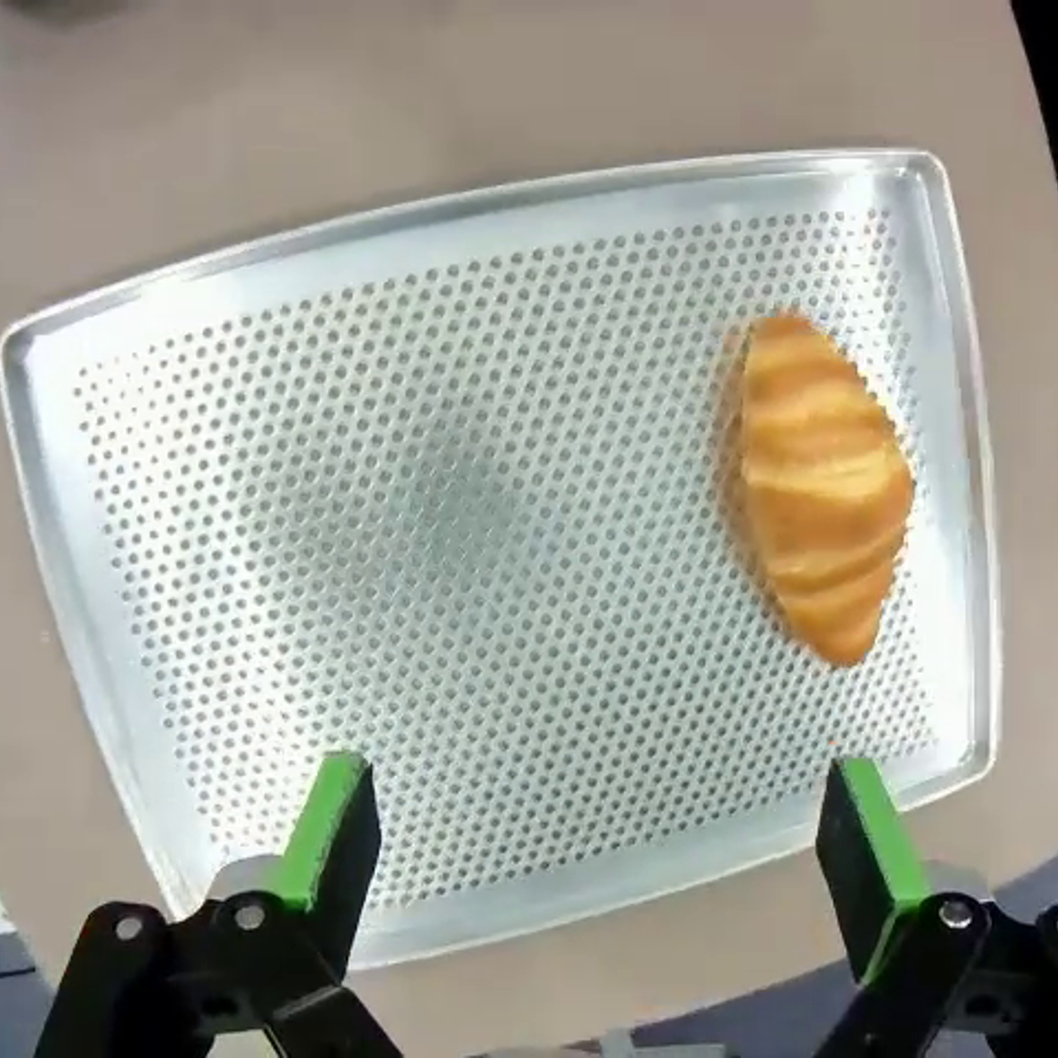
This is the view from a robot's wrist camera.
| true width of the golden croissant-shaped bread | 6 cm |
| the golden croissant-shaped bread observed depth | 28 cm |
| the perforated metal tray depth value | 30 cm |
